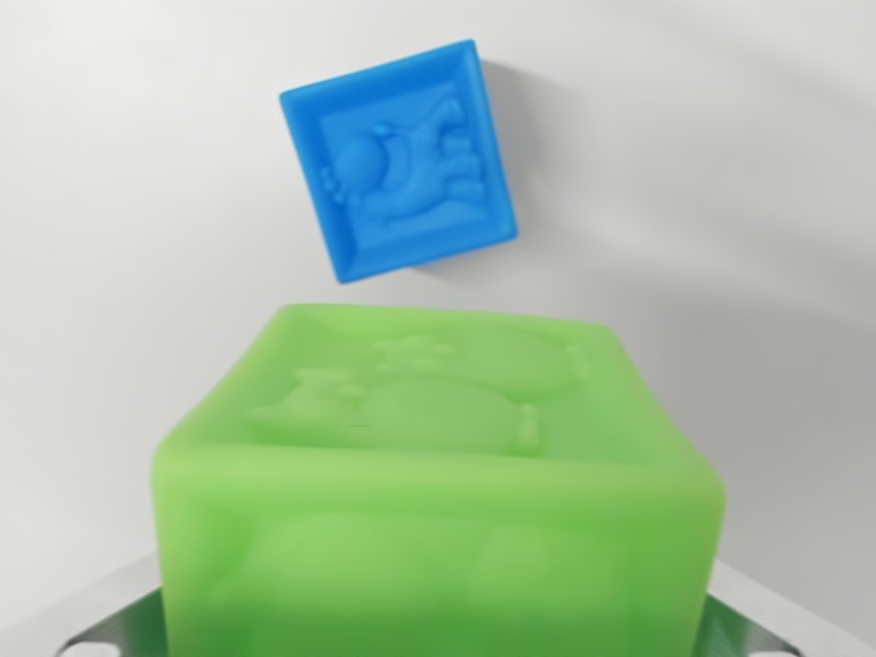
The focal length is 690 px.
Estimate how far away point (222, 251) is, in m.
0.25
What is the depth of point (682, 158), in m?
0.24
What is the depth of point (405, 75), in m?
0.18
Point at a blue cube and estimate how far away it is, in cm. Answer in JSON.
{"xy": [393, 137], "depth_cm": 19.2}
